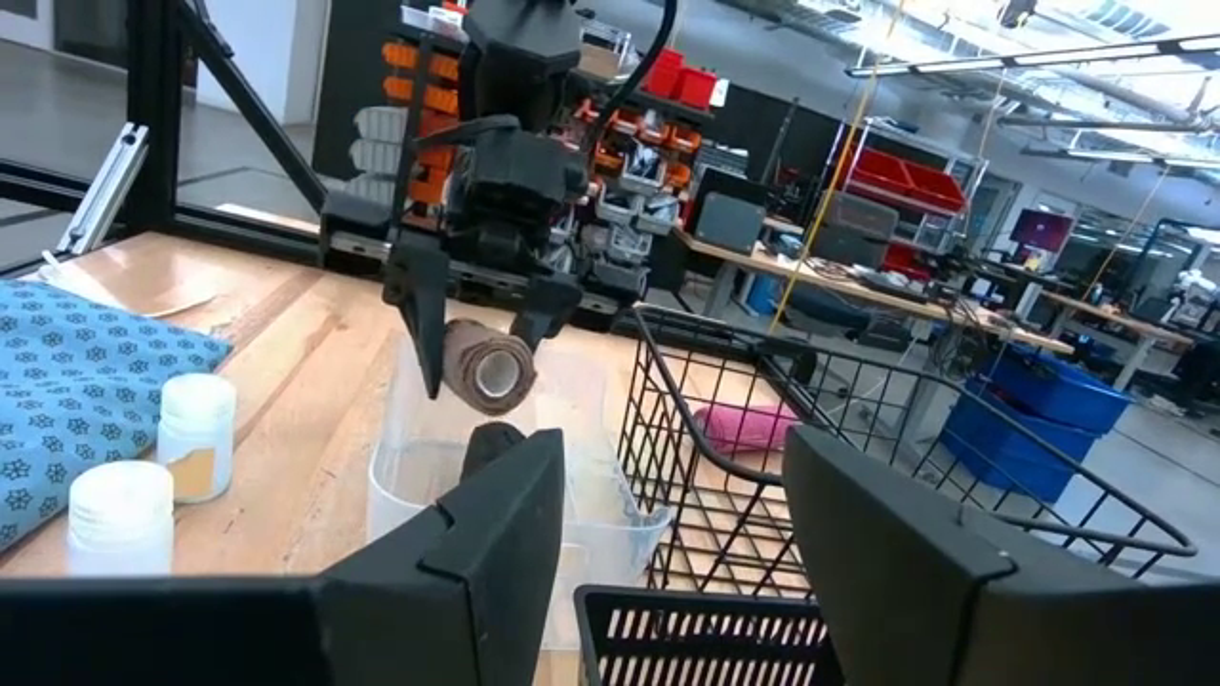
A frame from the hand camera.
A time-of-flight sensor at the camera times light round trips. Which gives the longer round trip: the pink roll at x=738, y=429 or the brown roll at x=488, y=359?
the pink roll

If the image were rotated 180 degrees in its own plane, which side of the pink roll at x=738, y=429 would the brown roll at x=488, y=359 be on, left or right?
right

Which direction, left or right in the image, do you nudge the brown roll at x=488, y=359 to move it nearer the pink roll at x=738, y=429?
right

